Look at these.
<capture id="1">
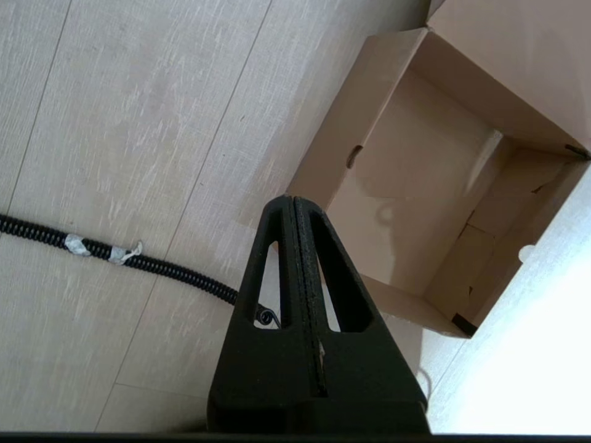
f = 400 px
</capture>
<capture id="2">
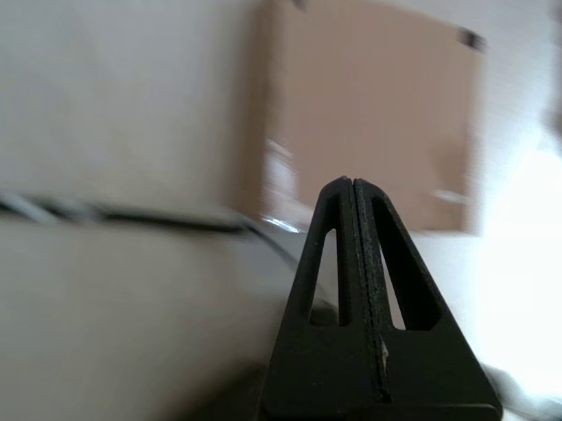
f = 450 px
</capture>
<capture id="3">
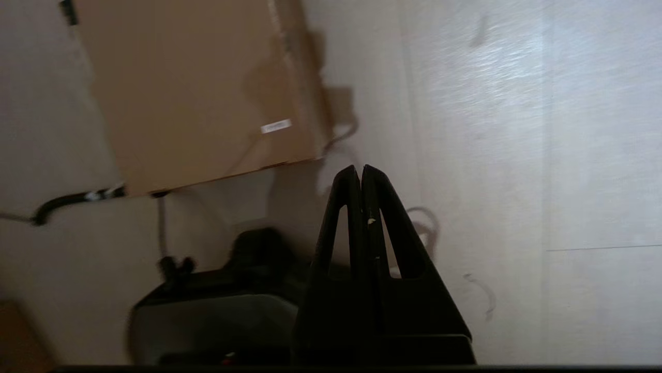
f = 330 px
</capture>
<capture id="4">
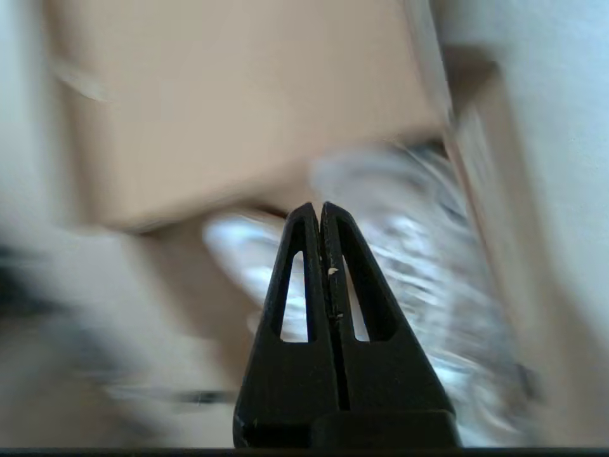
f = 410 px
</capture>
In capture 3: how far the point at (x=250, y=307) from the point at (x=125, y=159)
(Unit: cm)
30.8
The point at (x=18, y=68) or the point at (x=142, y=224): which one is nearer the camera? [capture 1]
point at (x=18, y=68)
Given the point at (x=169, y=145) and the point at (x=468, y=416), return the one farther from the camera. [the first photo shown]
point at (x=468, y=416)
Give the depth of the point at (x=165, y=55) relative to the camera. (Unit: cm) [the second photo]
63.7
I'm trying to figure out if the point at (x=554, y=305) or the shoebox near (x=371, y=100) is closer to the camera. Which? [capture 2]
shoebox near (x=371, y=100)
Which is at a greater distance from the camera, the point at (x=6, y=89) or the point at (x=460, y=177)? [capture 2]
point at (x=460, y=177)
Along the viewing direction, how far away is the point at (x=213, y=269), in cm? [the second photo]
72.1
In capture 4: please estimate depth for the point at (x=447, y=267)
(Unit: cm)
26.6
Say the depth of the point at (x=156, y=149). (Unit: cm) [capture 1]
52.6
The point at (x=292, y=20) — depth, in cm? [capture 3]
46.6
